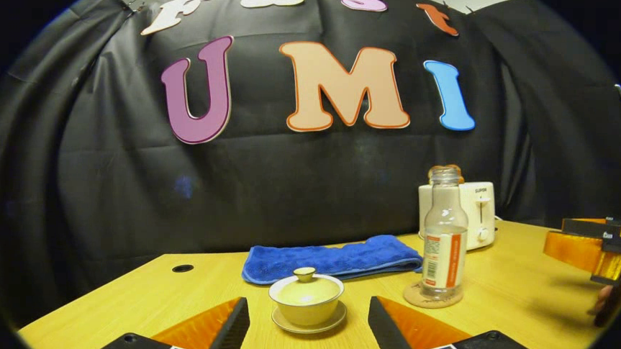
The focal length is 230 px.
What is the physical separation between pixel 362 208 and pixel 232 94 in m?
0.480

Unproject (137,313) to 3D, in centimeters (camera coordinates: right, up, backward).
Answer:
(-25.3, -21.5, -20.0)

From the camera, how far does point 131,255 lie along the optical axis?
493 mm

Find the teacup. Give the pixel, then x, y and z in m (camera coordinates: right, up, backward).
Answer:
[306,304], at (-0.003, -0.145, -0.193)

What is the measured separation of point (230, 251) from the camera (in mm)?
568

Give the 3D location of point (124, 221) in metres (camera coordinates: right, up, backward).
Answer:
(-0.546, -0.135, -0.500)

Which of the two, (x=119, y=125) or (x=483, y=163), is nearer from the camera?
(x=119, y=125)

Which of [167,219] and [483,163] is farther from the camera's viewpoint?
[483,163]

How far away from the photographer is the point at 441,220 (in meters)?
0.248

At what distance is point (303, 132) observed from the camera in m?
0.562

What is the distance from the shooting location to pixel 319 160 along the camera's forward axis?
1.866 feet

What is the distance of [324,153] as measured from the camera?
0.569 m

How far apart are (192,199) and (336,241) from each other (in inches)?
16.14

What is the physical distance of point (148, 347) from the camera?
0.162 feet

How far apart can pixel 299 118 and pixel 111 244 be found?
67.9 cm

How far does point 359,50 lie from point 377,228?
1.926 feet

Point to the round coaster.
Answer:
(416, 297)

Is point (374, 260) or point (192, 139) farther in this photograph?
point (192, 139)

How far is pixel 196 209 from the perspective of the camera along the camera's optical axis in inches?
21.92
